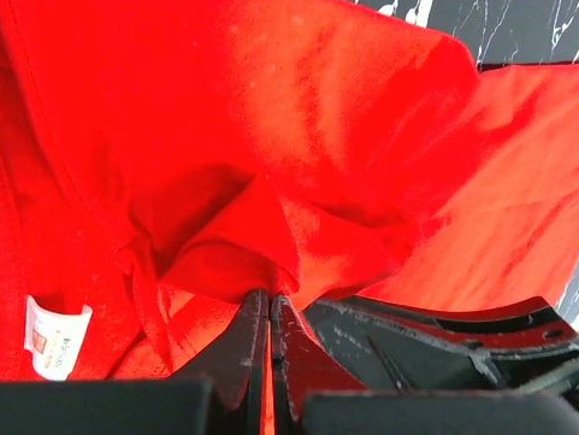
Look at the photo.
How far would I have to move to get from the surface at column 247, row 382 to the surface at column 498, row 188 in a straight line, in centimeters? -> My estimate is 31.9 cm.
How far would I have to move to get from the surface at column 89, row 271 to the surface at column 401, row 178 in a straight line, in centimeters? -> My estimate is 16.9 cm.
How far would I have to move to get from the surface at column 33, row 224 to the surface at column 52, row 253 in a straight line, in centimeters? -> My estimate is 1.2 cm.
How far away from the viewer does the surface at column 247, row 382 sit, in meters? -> Roughly 0.075 m from the viewpoint.
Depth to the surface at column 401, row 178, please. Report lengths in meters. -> Maybe 0.261 m.
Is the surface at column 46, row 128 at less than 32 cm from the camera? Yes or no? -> Yes.
